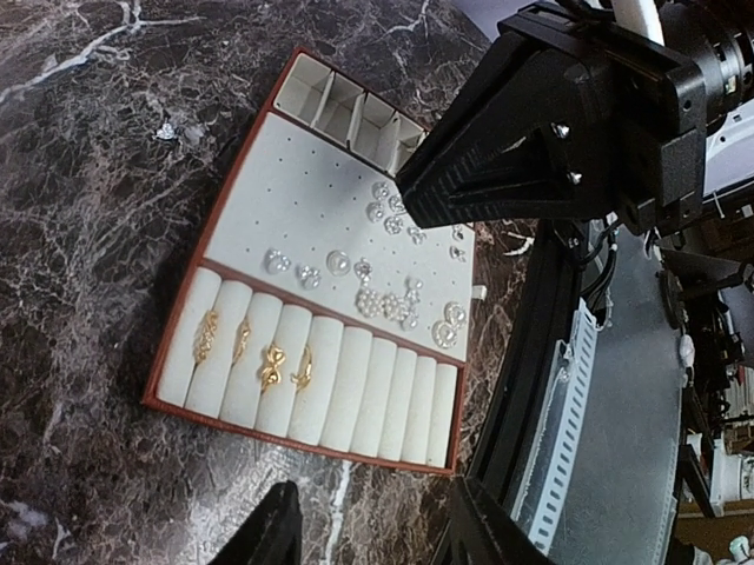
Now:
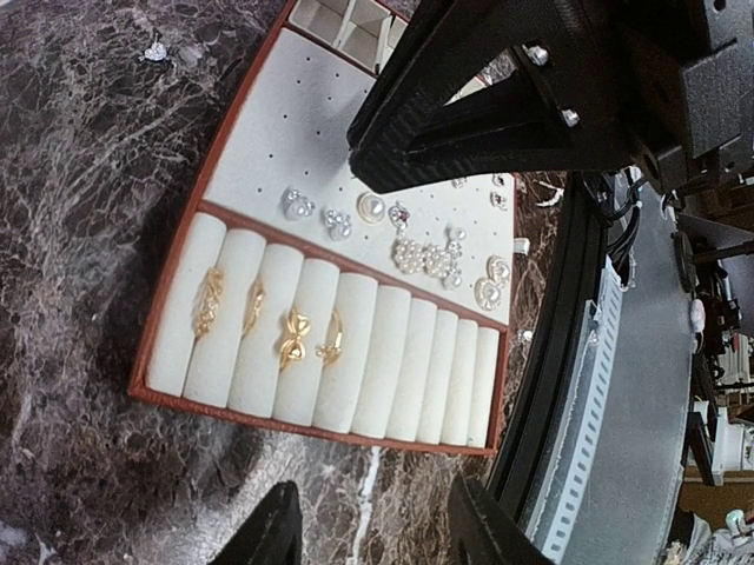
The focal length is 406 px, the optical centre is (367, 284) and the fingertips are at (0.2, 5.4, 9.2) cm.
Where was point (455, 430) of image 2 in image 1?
[414, 449]
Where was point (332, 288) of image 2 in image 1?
[305, 328]
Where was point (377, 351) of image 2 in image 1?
[342, 380]
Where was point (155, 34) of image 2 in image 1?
[164, 115]
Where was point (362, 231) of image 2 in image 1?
[331, 282]
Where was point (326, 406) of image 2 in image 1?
[299, 422]
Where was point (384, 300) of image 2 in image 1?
[349, 339]
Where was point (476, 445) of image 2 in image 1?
[435, 465]
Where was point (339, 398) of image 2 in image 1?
[310, 416]
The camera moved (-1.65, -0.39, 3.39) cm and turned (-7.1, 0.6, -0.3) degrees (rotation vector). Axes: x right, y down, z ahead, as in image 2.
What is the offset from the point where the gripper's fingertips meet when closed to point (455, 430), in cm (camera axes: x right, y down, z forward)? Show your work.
Match in image 1: (414, 449)
Lens distortion: small
Corrected for the turn = (414, 449) rotated by (7.1, -0.6, 0.3) degrees = (407, 393)
Shift in x = 407 − 455 = -48 px
Pixels from centre = 407 − 367 = 40 px
Depth = (focal length × move right − pixels from centre × move ahead) ÷ shift = (406 × (-1.65) − 40 × 3.39) ÷ (-48) = (-669.9 − 135.6) ÷ (-48) = -805.5 ÷ (-48) = 16.8 cm
Right of the camera ≈ 3.9 cm
Down from the camera ≈ 6.4 cm
From the fingertips = (right, down, depth) − fingertips = (3.9, 6.4, 16.8) − (0.2, 5.4, 9.2) = (3.7, 1.0, 7.6) cm
Between the fingers? no
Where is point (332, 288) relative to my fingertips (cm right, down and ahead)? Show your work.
Match in image 1: (305, 328)
Lens distortion: small
Corrected for the turn = (305, 328) rotated by (7.1, -0.6, 0.3) degrees = (301, 277)
Shift in x = 301 − 332 = -31 px
Pixels from centre = 301 − 367 = -66 px
Depth = (focal length × move right − pixels from centre × move ahead) ÷ shift = (406 × (-1.65) − (-66) × 3.39) ÷ (-31) = (-669.9 − (-223.74)) ÷ (-31) = -446.16 ÷ (-31) = 14.4 cm
Right of the camera = (x − centre x) × depth ÷ focal length = (332 − 367) × 14.4 ÷ 406 = -1.2 cm
Down from the camera = (y − centre y) × depth ÷ focal length = (288 − 284) × 14.4 ÷ 406 = 0.1 cm
From the fingertips = (right, down, depth) − fingertips = (-1.2, 0.1, 14.4) − (0.2, 5.4, 9.2) = (-1.4, -5.3, 5.2) cm
Between the fingers? no
